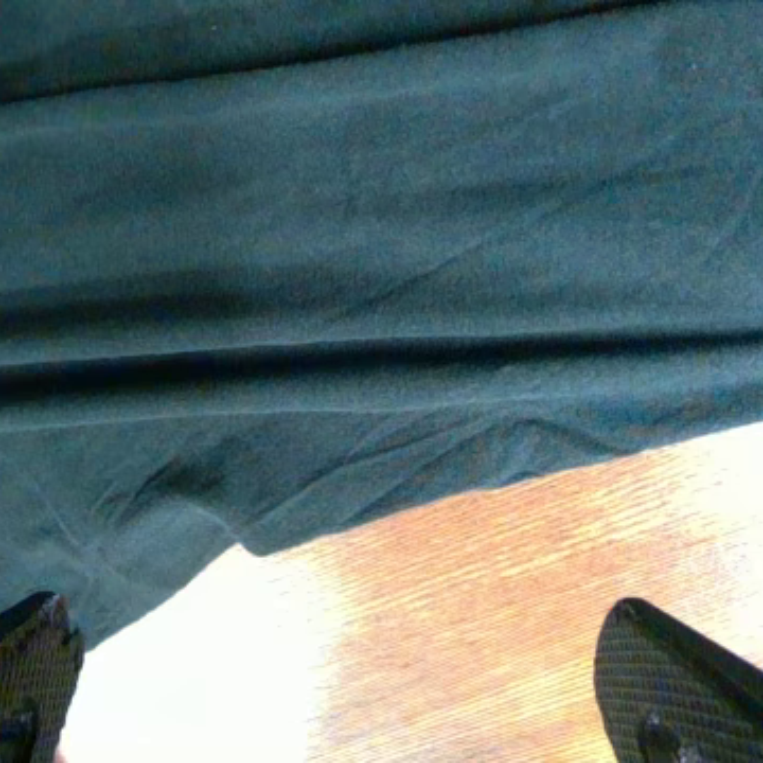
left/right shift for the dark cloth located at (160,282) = 2.4 in to the left
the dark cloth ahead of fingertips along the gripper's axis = 6.0 in
